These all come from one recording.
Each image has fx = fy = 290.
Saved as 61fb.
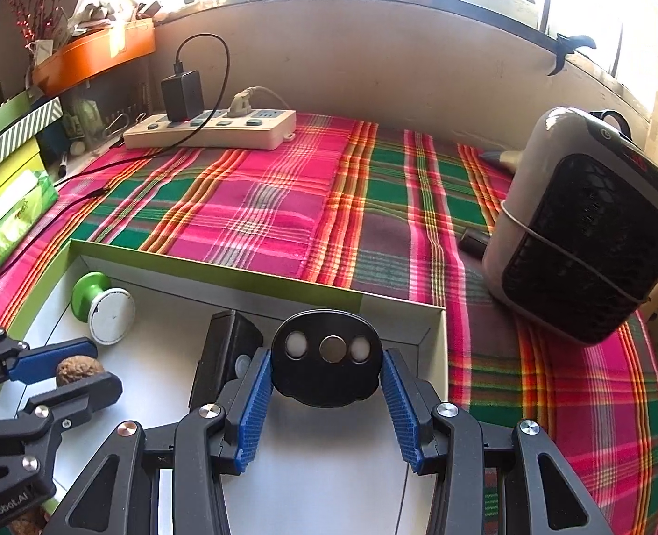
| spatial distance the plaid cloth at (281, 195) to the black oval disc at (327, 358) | 15.5 centimetres |
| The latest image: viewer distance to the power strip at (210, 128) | 28.6 centimetres |
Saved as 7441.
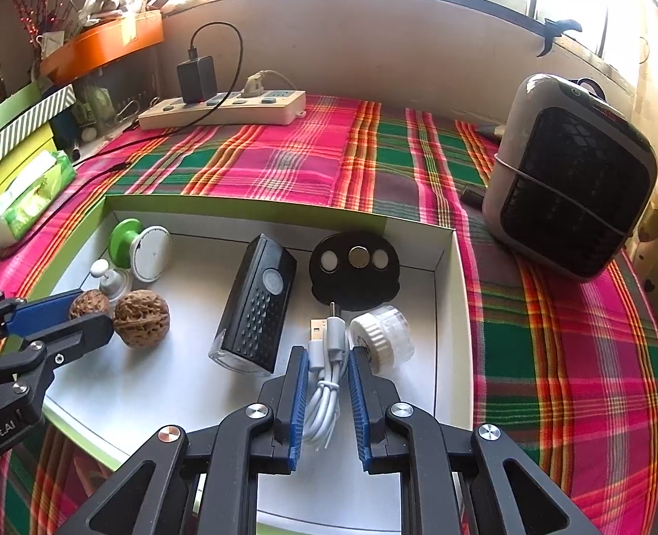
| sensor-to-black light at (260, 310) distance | 12.1 centimetres |
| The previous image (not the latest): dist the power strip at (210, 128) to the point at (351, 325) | 29.0 centimetres |
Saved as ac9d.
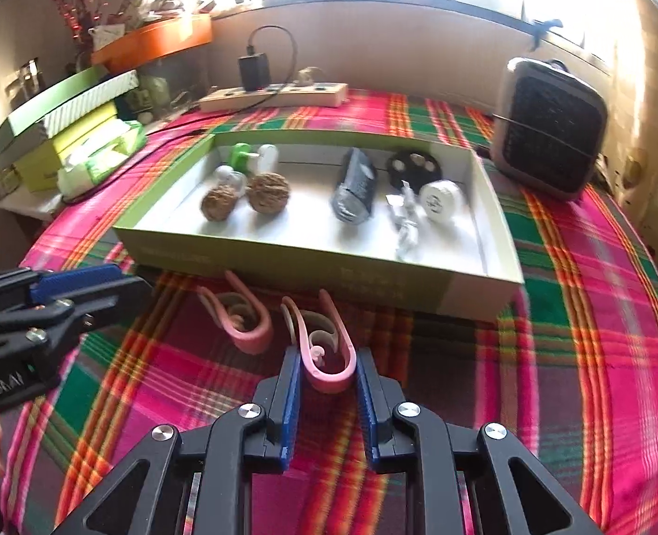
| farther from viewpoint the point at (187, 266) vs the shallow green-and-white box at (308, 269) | the point at (187, 266) |
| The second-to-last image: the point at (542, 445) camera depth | 9.7 centimetres |
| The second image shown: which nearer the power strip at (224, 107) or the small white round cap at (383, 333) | the small white round cap |
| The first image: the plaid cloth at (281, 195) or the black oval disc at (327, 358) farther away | the plaid cloth |
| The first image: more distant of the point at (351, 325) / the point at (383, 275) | the point at (383, 275) |
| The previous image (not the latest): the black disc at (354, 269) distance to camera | 13.9 centimetres |
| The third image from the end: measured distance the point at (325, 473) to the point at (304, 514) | 2.2 centimetres |
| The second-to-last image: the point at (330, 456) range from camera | 10.1 centimetres |
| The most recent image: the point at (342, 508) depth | 8.4 centimetres |
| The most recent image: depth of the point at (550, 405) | 10.4 centimetres |
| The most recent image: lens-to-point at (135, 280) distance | 11.1 centimetres |
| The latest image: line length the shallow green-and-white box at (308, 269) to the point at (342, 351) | 4.2 centimetres |
